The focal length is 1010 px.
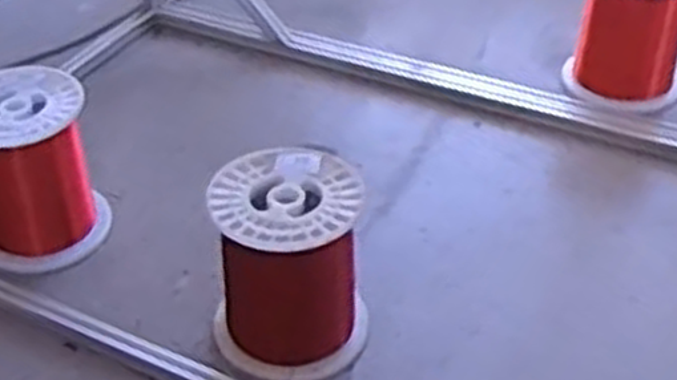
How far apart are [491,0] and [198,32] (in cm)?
60.6

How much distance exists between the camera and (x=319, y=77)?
1846 millimetres

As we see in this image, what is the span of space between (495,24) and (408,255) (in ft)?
2.423

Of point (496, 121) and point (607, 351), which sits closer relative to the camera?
point (607, 351)

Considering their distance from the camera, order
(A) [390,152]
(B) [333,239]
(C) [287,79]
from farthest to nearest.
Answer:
(C) [287,79], (A) [390,152], (B) [333,239]

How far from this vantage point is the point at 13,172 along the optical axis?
1.407 meters

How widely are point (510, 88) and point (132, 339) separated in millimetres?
814

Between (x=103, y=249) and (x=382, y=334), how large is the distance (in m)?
0.451

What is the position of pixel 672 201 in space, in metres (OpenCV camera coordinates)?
(0.542, 0.019, 1.684)

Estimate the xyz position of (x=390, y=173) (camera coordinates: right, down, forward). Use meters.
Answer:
(0.083, -0.027, 1.636)

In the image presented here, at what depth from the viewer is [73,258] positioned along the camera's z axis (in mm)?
1488

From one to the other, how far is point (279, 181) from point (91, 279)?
14.82 inches

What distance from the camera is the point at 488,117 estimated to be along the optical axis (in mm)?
1743

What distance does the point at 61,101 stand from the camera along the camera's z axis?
55.93 inches

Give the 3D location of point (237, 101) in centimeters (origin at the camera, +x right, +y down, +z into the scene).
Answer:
(-17.9, -15.7, 178.9)

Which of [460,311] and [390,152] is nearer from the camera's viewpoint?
[460,311]

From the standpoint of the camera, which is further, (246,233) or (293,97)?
(293,97)

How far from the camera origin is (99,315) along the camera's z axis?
140.9 centimetres

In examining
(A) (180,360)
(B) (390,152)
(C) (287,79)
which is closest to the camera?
(A) (180,360)

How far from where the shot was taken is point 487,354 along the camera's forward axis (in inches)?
53.11

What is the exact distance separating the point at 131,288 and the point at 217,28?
70.7cm

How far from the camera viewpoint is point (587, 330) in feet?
4.550

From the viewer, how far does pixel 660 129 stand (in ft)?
5.755
